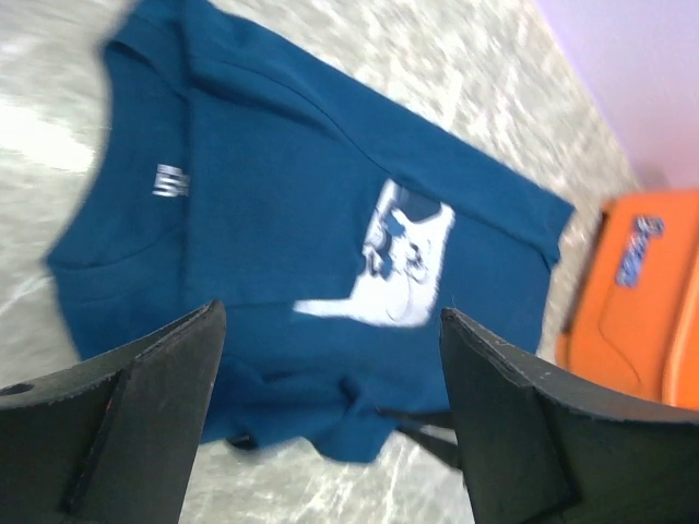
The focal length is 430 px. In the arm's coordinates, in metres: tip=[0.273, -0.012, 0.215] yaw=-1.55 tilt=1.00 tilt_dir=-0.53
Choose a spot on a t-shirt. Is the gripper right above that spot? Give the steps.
T-shirt: at (263, 185)
Spot straight below the gripper: (164, 268)
Error right in the image ≈ 0.076 m
Error up in the image ≈ 0.064 m
Image right, in the arm's axes = (cos(yaw), sin(yaw)) = (cos(-1.55), sin(-1.55)) = (0.021, -1.000)
Image up, in the arm's axes = (-sin(yaw), cos(yaw)) = (1.000, 0.021)
Move = error right · image right + error up · image up = 0.076 · (0.021, -1.000) + 0.064 · (1.000, 0.021) = (0.066, -0.075) m
Target = tip + move = (0.273, -0.012) + (0.066, -0.075) = (0.339, -0.087) m
Distance to move = √(0.066² + (-0.075)²) = 0.100 m
Lined up (within 0.02 m)? 0.100 ≥ 0.02, so no
